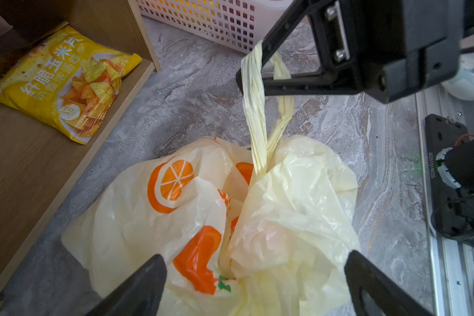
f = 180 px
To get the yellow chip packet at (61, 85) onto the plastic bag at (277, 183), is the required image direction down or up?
Down
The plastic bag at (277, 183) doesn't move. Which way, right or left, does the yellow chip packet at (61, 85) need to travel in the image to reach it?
Right
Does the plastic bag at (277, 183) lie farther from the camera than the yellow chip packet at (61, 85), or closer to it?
Closer
